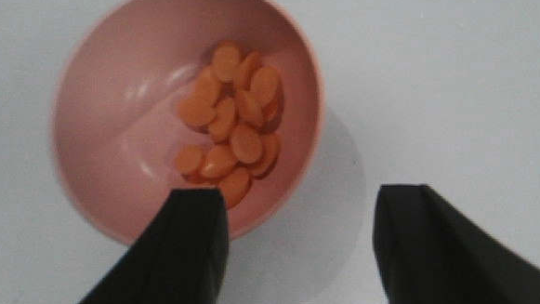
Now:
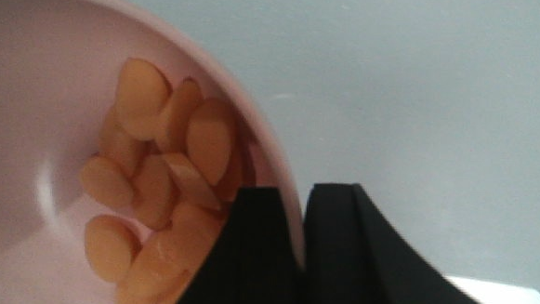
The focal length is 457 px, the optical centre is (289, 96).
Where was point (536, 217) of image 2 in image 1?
[405, 78]
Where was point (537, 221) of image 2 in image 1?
[406, 82]
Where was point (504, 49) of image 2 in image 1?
out of view
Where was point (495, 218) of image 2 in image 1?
[375, 83]
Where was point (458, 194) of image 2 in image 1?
[347, 67]
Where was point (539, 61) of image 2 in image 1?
out of view
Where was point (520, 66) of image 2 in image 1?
out of view
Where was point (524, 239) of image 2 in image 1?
[397, 96]
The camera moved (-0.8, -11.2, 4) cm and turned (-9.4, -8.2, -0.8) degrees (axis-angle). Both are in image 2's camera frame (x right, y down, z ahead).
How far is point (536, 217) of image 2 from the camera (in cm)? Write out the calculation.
Match in image 1: (405, 78)
Lens distortion: small
With the camera's turn undone = (405, 78) rotated by (9.4, 8.2, 0.8) degrees = (482, 1)
Shift in y = 1 - 217 = -216 px
Pixels from centre = 1 - 96 = -95 px
Depth = (focal length * move down - pixels from centre * move ahead) / shift = (457 * (-11.2) - (-95) * 4) / (-216) = (-5118.4 - (-380)) / (-216) = -4738.4 / (-216) = 21.9 cm
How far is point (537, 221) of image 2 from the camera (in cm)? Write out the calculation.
Match in image 1: (406, 82)
Lens distortion: small
With the camera's turn undone = (406, 82) rotated by (9.4, 8.2, 0.8) degrees = (483, 5)
Shift in y = 5 - 221 = -216 px
Pixels from centre = 5 - 96 = -91 px
Depth = (focal length * move down - pixels from centre * move ahead) / shift = (457 * (-11.2) - (-91) * 4) / (-216) = (-5118.4 - (-364)) / (-216) = -4754.4 / (-216) = 22.0 cm
